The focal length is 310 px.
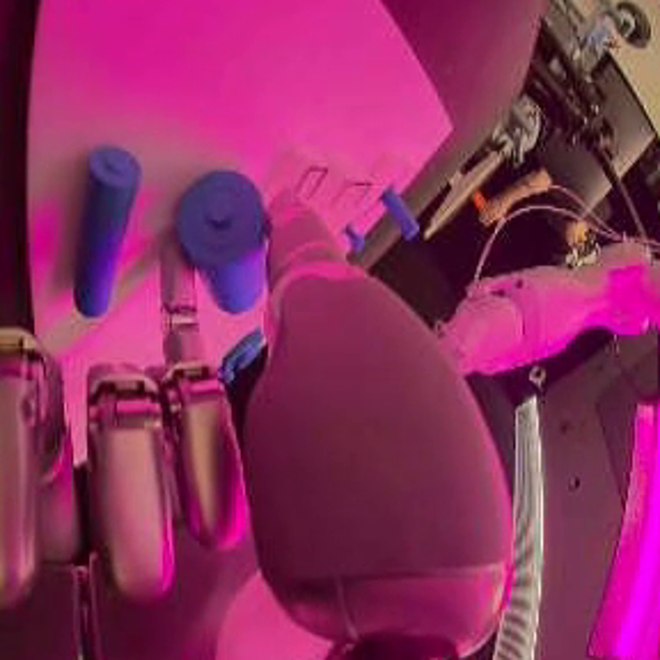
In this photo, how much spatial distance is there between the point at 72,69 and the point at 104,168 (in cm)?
2.3

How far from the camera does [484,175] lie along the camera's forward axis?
57.78 inches

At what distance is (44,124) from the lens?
0.156ft

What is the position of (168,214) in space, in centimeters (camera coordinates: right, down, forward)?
(-6.4, -3.9, 11.0)

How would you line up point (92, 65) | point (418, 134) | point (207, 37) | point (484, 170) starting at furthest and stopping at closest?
point (484, 170) > point (418, 134) > point (207, 37) > point (92, 65)

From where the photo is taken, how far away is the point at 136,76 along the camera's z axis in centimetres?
6.1

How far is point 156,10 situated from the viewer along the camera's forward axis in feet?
0.173

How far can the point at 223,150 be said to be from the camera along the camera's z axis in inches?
4.29

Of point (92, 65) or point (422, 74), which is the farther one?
point (422, 74)

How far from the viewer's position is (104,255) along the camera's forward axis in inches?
2.81

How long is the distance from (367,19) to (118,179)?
0.386 ft

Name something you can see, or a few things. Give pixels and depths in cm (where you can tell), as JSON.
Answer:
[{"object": "long rod", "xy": [106, 228], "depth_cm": 6.6}, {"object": "stubby cylinder", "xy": [225, 232]}]

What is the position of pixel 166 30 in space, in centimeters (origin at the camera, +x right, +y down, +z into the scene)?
(-3.9, -6.5, 5.9)

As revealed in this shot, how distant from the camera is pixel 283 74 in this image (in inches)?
4.04

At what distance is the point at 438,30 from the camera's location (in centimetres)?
15.6

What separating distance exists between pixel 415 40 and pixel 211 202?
0.139m

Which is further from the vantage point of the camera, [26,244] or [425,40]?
[425,40]

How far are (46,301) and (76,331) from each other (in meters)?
0.028
